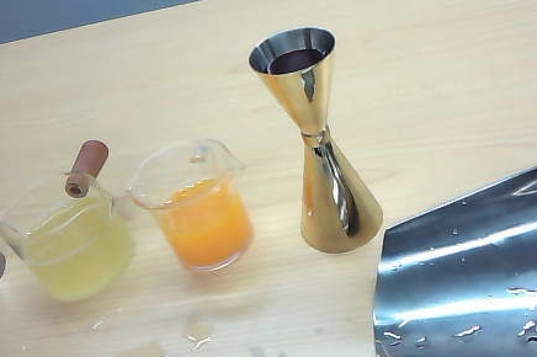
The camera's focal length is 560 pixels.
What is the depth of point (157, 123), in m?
0.492
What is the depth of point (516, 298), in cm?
28.0
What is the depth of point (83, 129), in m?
0.513
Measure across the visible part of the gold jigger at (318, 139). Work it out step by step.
Real size ≈ 13.1 cm
Edges: (285, 31), (352, 247)
Size in the image = √((352 - 285)² + (247 - 31)²) = 226 px
